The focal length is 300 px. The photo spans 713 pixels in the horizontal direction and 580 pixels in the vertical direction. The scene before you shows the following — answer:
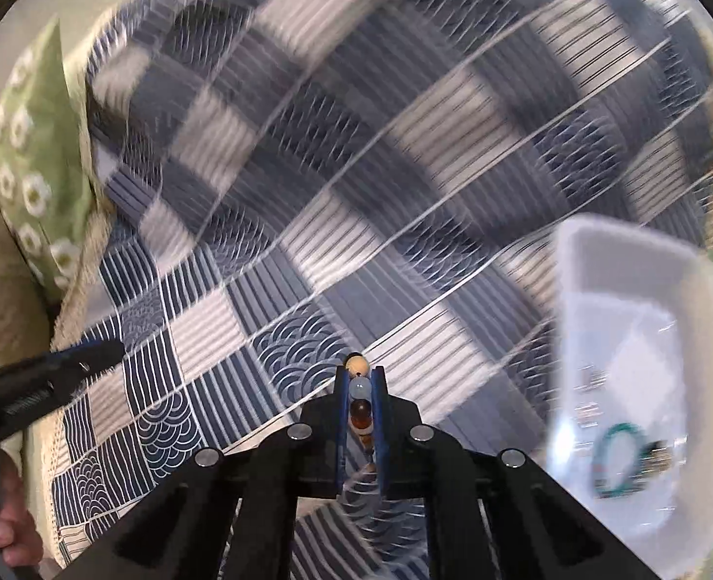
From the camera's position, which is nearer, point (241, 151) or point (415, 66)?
point (415, 66)

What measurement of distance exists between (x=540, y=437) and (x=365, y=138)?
0.274 metres

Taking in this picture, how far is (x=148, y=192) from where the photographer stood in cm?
28.4

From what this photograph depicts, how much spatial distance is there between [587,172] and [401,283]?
0.646ft

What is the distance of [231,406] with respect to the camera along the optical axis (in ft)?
0.757

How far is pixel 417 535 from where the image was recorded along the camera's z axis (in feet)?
0.520

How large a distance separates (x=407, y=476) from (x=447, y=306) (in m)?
0.201

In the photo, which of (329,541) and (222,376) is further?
(222,376)

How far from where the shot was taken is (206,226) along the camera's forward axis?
30.5cm

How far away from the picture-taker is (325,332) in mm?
256

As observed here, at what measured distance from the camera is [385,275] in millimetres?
276

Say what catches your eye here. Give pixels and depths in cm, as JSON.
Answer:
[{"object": "white plastic tray", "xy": [574, 284], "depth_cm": 23.3}]

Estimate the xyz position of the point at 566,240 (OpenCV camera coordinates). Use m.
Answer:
(0.167, -0.040, 0.195)

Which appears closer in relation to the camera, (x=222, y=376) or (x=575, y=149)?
(x=575, y=149)

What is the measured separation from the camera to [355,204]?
0.866ft

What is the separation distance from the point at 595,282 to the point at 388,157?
0.748 feet

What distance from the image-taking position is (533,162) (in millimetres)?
196

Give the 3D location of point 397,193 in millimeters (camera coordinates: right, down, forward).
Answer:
(35, -83, 249)
